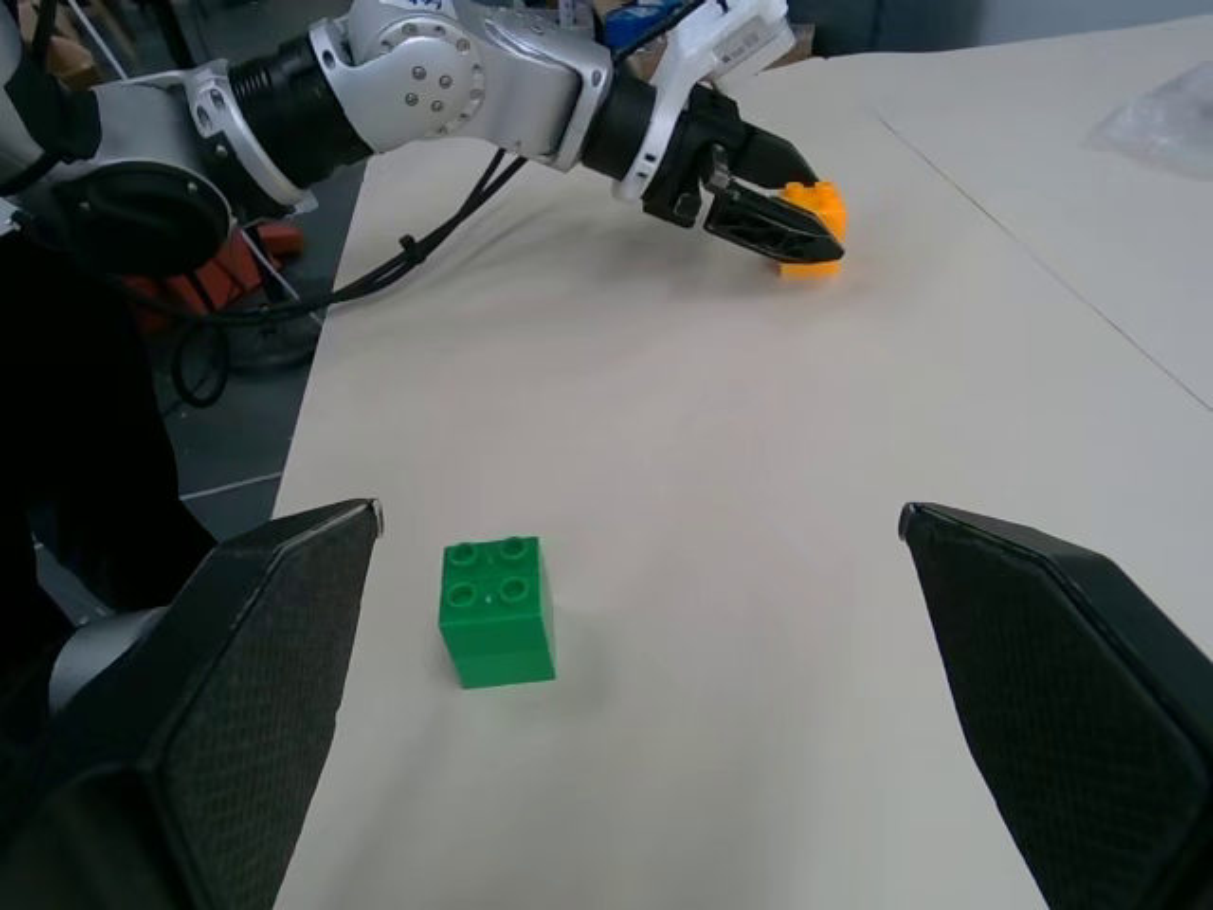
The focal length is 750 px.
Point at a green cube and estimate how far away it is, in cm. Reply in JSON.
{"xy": [499, 611], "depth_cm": 21.9}
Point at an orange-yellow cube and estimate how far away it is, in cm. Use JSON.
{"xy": [815, 205], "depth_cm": 38.5}
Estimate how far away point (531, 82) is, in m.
0.337
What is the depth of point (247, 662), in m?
0.064
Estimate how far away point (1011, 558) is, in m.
0.076
